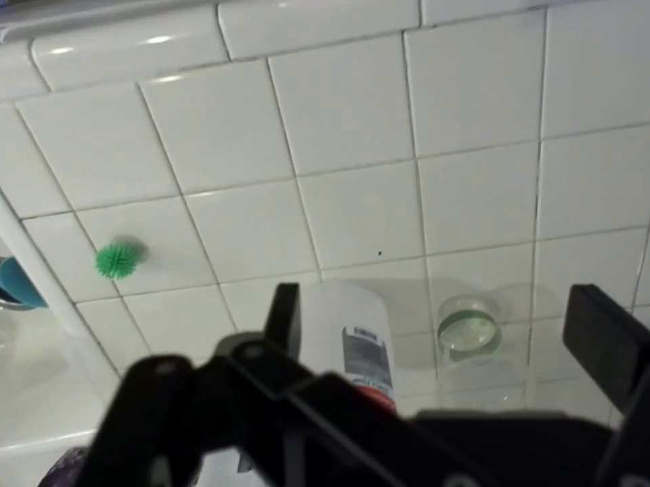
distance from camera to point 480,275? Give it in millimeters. 525 mm
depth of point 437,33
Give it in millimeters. 389 mm
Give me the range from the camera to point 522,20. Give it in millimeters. 381 mm
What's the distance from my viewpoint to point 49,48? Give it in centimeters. 40.9 cm
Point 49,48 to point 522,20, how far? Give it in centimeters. 37.7 cm
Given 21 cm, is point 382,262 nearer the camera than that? no
